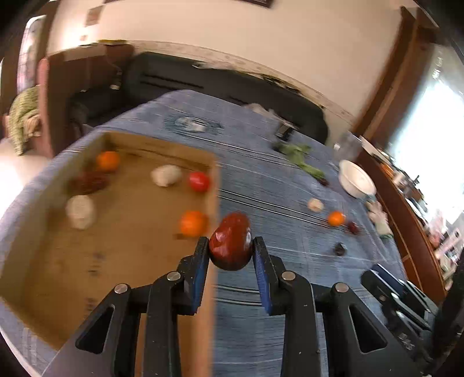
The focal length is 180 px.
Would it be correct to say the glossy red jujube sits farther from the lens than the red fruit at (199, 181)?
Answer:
no
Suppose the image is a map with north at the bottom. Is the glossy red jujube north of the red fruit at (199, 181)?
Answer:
yes
